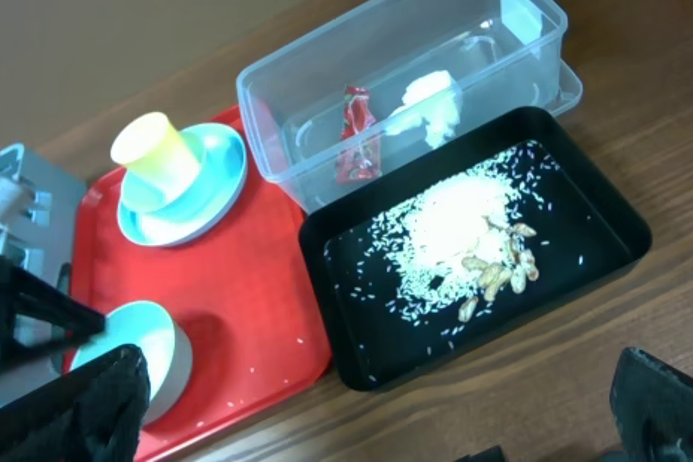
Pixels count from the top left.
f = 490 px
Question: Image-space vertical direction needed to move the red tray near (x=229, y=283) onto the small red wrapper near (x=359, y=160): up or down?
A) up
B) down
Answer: A

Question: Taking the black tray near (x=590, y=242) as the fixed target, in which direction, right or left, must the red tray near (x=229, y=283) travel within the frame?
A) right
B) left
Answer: A

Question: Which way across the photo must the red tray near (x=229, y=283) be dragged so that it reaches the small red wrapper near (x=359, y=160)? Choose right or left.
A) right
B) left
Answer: A

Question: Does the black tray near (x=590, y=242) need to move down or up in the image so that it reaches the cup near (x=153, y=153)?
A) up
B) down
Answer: A

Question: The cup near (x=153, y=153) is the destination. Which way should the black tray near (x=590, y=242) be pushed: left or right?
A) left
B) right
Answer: A

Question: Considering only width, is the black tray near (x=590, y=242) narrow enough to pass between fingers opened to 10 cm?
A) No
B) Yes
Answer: A

